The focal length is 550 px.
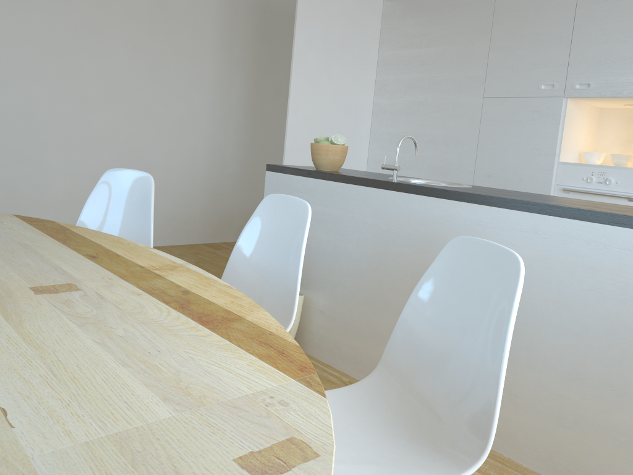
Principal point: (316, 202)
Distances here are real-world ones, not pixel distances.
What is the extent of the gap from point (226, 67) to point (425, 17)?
6.60ft

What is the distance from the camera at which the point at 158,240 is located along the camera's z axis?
5165mm

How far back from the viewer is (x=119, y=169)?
7.99 ft

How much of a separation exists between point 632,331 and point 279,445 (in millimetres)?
1495

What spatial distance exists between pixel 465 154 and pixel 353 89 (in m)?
1.14

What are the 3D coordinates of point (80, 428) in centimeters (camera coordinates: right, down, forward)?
(-28, 26, 64)

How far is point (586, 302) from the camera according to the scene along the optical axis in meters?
1.82

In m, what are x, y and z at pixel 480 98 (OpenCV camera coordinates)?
(1.23, -0.79, 4.12)

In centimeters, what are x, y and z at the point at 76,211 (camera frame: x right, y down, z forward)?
(-202, 7, 462)

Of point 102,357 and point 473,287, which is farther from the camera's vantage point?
point 473,287

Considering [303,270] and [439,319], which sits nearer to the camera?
[439,319]

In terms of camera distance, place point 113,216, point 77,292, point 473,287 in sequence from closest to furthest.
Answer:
point 77,292 < point 473,287 < point 113,216

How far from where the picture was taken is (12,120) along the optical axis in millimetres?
4200

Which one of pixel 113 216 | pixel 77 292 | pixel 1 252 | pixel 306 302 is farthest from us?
pixel 306 302

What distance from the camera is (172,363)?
841 mm

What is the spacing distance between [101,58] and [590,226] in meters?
4.08

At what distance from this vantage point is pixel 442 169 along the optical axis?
4.36m

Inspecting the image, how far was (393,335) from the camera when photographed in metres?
1.41

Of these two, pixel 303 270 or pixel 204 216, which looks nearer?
pixel 303 270

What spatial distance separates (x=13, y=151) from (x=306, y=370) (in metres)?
4.16

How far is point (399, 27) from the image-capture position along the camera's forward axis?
4.68m

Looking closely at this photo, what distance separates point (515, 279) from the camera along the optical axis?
1.13 metres

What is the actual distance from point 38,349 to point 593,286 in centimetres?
165
